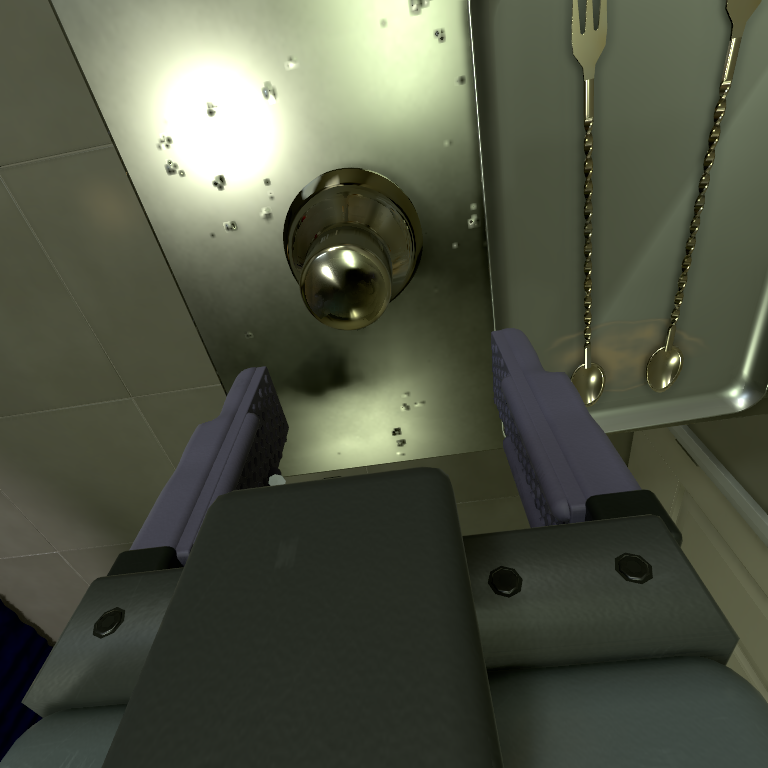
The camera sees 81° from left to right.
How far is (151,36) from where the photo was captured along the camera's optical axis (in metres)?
0.23

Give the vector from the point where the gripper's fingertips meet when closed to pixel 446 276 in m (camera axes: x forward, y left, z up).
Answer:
(0.147, -0.043, 0.072)

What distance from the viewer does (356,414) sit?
370 mm

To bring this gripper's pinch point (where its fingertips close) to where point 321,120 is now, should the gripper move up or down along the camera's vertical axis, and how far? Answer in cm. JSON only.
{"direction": "up", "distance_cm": 14.8}

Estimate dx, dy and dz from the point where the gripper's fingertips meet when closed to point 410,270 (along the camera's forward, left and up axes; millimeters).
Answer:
(105, -16, 66)

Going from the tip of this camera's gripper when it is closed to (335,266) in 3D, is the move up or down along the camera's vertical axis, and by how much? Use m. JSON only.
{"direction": "up", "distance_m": 0.053}

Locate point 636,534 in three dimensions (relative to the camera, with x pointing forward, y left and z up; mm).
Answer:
(67, -38, -22)

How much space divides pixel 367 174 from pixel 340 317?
0.299 ft

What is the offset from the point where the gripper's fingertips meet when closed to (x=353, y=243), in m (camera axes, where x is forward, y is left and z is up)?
(0.047, 0.014, 0.064)

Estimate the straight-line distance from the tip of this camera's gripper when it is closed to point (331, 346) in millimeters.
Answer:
182

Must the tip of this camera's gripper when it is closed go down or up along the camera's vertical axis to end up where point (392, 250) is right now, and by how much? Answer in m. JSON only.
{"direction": "up", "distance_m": 0.072}

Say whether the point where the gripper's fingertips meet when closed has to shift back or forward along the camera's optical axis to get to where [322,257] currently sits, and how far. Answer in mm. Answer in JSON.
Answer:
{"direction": "forward", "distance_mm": 47}

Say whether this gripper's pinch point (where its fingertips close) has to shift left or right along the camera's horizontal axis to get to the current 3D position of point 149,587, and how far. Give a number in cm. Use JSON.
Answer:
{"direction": "left", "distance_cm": 3.8}

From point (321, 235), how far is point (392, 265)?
1.69 inches

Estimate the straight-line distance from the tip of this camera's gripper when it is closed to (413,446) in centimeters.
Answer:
23.9

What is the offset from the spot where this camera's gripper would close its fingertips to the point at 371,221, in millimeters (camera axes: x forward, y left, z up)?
(78, 6, 85)

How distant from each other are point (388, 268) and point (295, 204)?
0.08 meters

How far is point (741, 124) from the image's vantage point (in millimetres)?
254

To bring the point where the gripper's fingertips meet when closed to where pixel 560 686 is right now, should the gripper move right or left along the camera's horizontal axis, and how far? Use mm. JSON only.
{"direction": "right", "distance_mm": 21}

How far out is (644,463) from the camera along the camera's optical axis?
1307 millimetres
